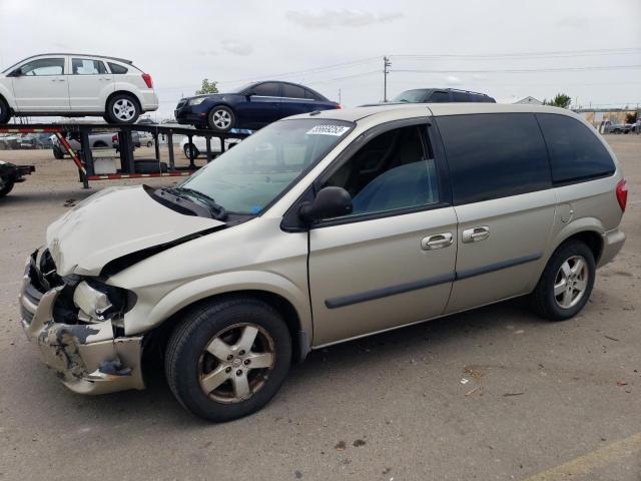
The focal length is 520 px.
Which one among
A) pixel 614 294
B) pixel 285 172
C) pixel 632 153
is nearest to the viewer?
pixel 285 172

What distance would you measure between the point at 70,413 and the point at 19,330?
4.72 feet

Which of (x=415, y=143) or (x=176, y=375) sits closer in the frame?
(x=176, y=375)

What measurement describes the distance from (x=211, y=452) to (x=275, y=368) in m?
0.56

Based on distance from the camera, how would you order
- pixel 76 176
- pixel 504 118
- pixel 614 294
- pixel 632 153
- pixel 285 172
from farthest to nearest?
pixel 632 153
pixel 76 176
pixel 614 294
pixel 504 118
pixel 285 172

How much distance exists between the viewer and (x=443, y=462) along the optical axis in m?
2.54

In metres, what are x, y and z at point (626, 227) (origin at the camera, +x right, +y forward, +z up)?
(4.56, 7.73, 0.19)

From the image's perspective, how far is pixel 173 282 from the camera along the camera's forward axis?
8.47ft

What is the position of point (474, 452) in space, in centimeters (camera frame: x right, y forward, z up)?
(77, 261, -107)

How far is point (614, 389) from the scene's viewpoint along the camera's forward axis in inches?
126

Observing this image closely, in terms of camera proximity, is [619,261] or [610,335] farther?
[619,261]

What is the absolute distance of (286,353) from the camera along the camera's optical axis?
9.71 feet

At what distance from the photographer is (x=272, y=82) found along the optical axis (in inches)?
495

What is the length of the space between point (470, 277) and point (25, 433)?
2.79 metres

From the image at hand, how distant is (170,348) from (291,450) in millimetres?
808

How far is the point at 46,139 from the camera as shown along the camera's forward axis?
41.7m

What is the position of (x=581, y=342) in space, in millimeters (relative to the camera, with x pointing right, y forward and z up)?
(1959, 3891, -763)

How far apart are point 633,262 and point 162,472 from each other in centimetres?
566

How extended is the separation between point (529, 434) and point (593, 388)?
76 centimetres

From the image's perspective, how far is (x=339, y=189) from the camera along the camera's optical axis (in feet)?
9.21

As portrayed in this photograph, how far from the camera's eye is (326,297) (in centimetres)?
299

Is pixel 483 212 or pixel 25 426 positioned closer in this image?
pixel 25 426

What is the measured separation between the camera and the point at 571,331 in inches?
161
